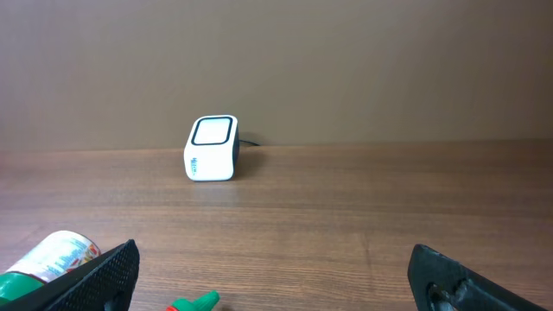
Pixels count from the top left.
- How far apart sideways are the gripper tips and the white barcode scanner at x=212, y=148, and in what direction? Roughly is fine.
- 11 cm left.
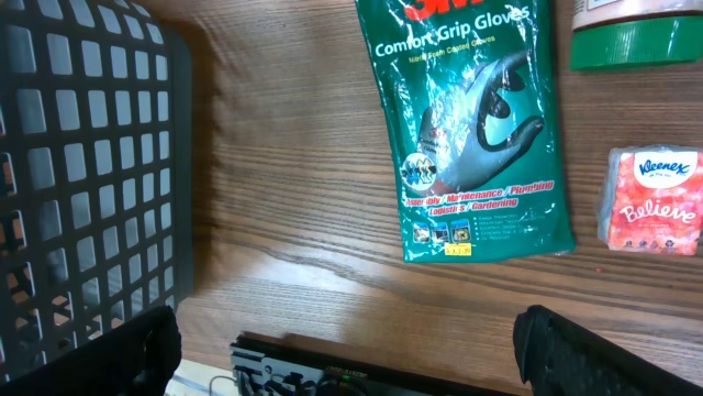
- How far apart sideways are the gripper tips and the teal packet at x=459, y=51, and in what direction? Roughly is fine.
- 8 cm right.
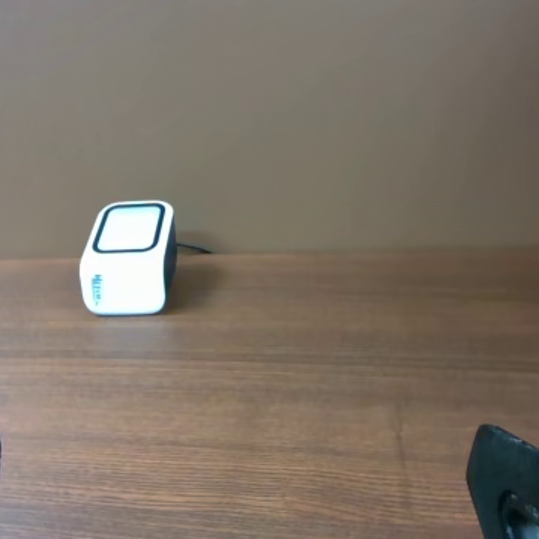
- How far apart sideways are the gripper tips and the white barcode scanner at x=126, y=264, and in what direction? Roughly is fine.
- 11 cm left.
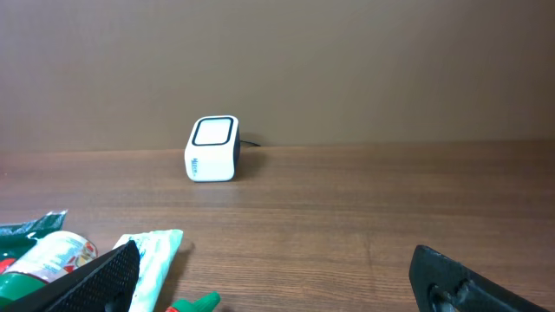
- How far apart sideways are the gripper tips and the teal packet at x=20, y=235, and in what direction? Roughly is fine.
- 34 cm left.
